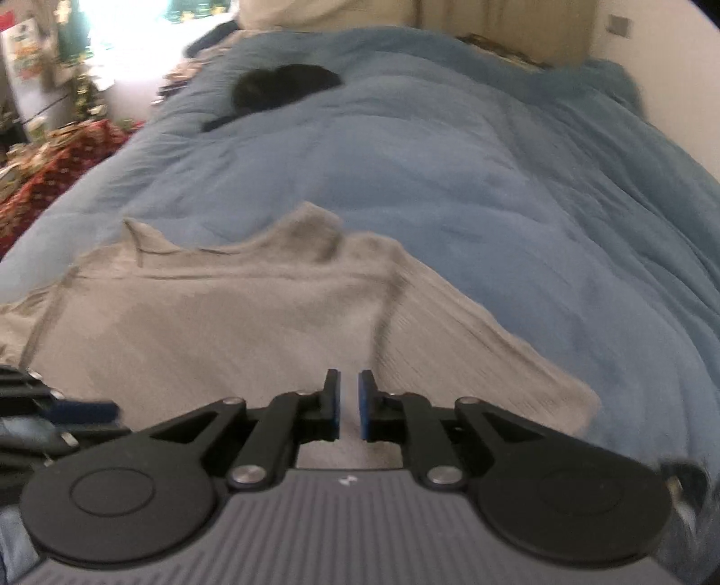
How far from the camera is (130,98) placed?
5.355 ft

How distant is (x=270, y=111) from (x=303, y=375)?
711 millimetres

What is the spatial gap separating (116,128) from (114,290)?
4.798 ft

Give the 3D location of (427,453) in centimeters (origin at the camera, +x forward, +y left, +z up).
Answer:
(6.4, -1.5, -3.2)

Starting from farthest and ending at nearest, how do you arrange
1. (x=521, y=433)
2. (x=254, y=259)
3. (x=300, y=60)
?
(x=300, y=60) → (x=254, y=259) → (x=521, y=433)

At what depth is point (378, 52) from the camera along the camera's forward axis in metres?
0.878

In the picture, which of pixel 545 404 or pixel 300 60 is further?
pixel 300 60

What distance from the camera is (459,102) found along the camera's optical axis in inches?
23.61

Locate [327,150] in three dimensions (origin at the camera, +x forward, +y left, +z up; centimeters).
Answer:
(43.6, 3.6, 20.9)

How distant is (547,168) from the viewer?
21.76 inches

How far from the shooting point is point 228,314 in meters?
0.237

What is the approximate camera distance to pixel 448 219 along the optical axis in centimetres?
28.5

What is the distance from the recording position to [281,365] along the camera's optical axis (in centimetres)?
20.7

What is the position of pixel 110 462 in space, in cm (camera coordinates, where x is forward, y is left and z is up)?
(5.0, 5.0, -3.3)

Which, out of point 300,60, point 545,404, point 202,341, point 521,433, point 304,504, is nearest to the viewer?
point 304,504

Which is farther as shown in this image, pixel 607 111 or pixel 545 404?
pixel 607 111

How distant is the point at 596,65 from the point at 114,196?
1418 millimetres

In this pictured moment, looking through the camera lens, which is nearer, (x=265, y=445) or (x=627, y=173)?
(x=265, y=445)

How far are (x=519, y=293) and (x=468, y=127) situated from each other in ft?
1.391

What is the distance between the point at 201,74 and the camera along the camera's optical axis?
0.982 m

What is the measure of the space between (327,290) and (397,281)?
0.161ft

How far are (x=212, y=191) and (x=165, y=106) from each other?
73.5 centimetres

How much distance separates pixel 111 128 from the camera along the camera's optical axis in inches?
43.48
